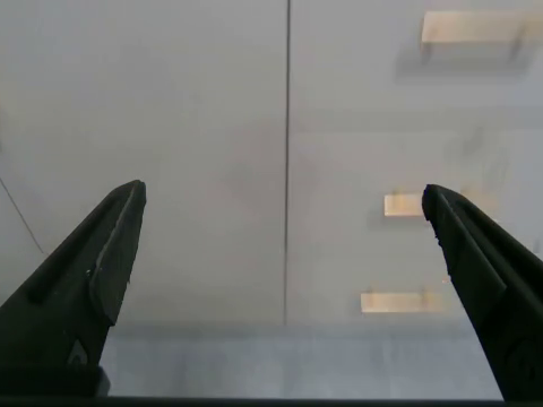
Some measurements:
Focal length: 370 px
the drawers at column 442, row 124 camera depth: 43.1 cm
the spot at pixel column 342, row 60 observed depth: 38.1 cm
farther one between the spot at pixel column 118, row 383 and the spot at pixel column 425, row 49: the spot at pixel column 118, row 383
camera-nearest of the spot at pixel column 450, row 98 and the spot at pixel column 318, row 315: the spot at pixel column 450, row 98
the spot at pixel column 197, row 156 vs the spot at pixel column 298, row 360 nearer: the spot at pixel column 197, row 156
